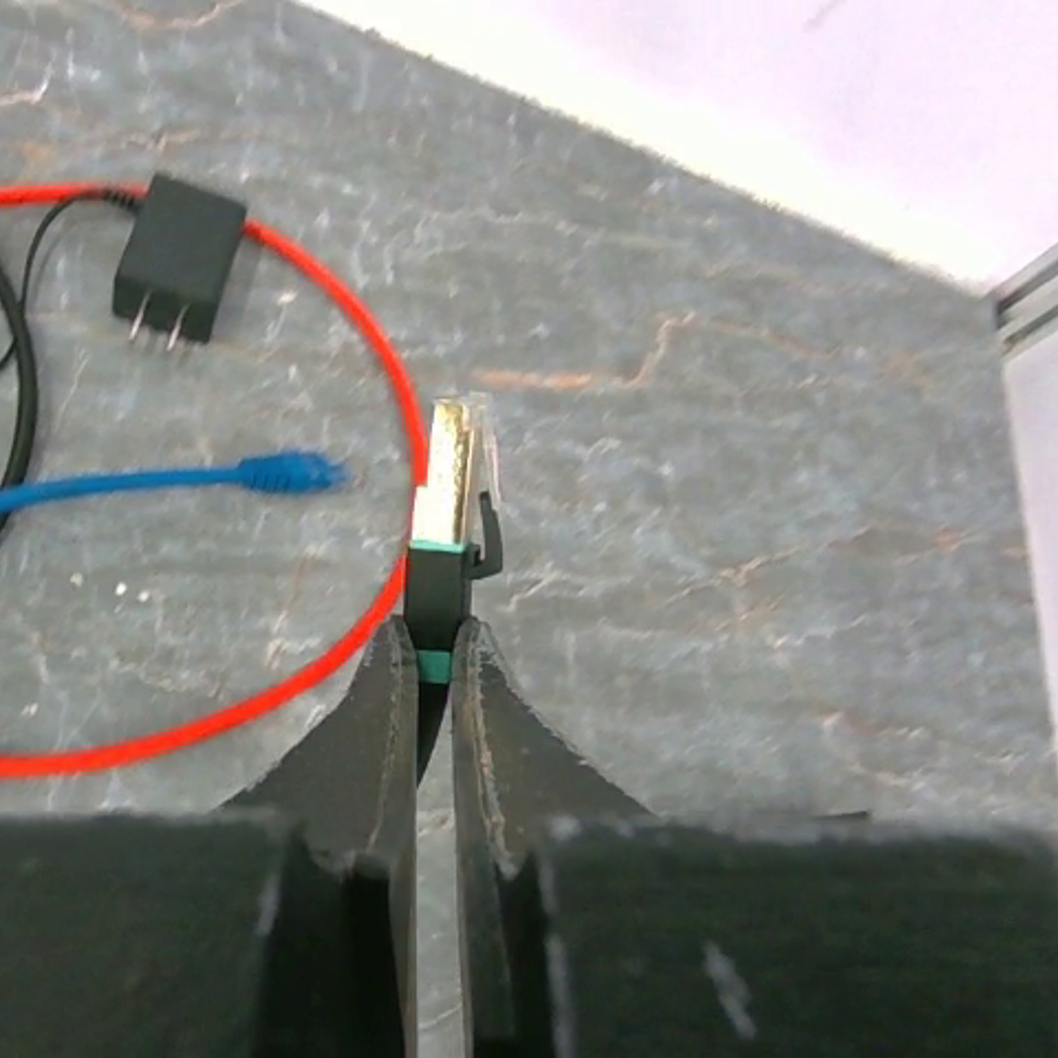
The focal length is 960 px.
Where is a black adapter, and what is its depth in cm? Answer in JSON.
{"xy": [179, 256], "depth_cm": 32.7}
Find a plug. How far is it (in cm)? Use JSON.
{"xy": [455, 474], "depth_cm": 14.0}
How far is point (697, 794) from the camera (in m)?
0.346
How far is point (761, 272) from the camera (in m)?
0.470
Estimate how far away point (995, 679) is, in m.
0.420
